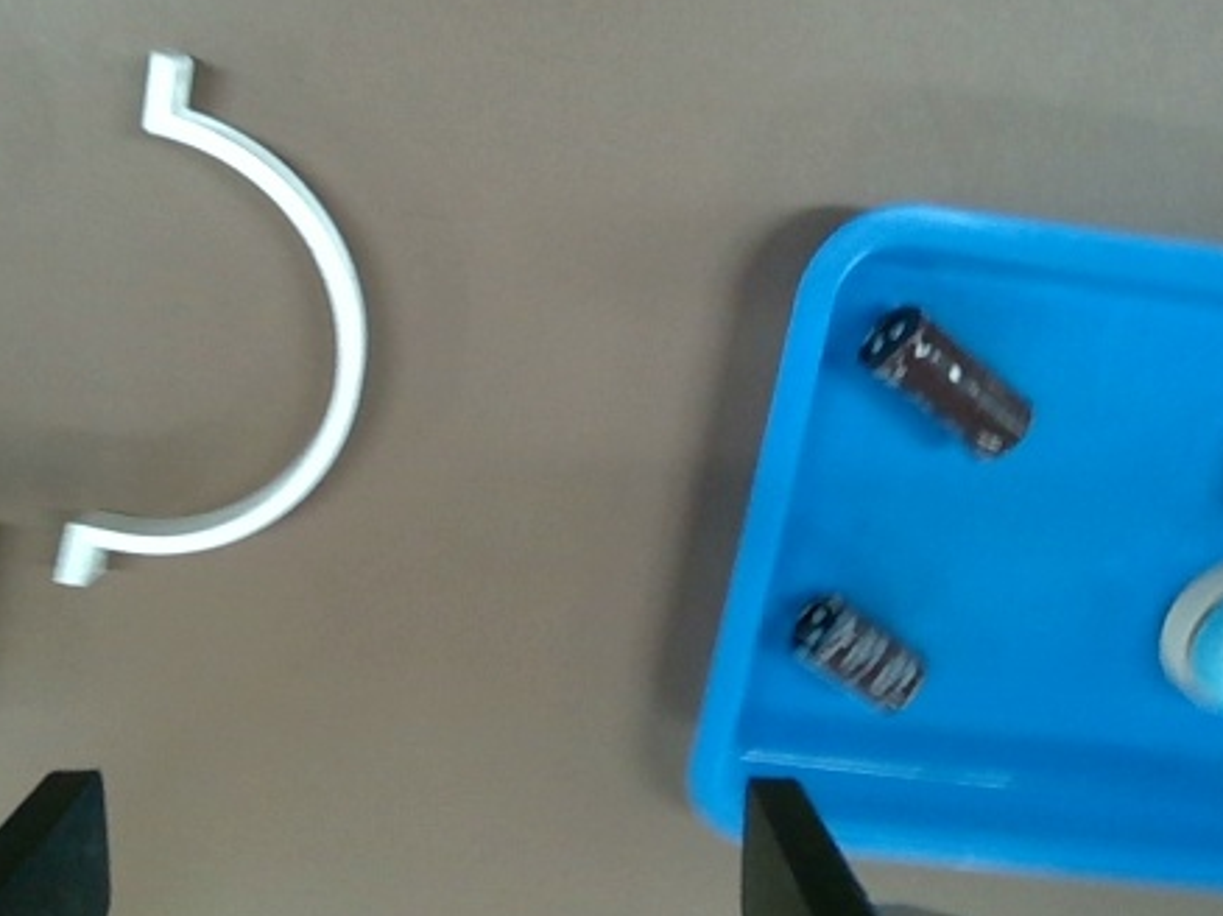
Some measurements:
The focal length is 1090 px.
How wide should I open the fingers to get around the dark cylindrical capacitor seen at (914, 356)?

0.025 meters

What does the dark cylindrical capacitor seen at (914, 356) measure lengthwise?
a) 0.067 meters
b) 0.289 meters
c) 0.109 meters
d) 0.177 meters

a)

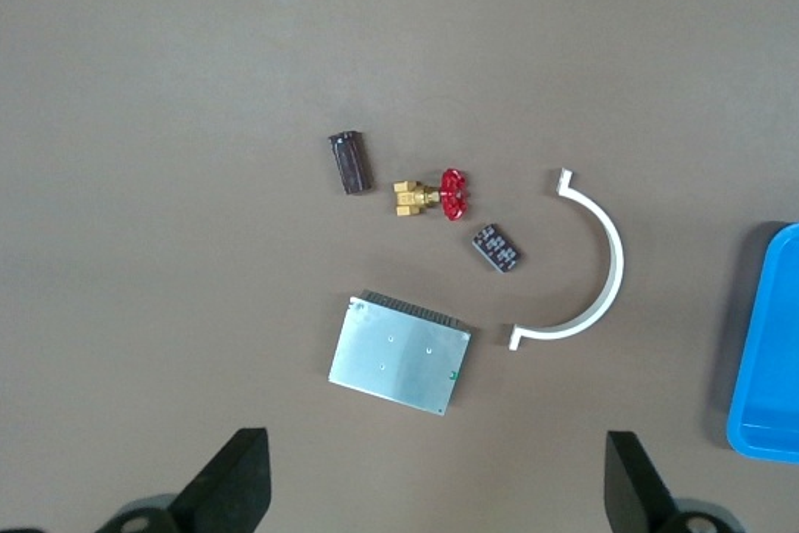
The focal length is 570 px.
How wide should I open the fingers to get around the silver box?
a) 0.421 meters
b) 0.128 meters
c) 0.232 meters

b)

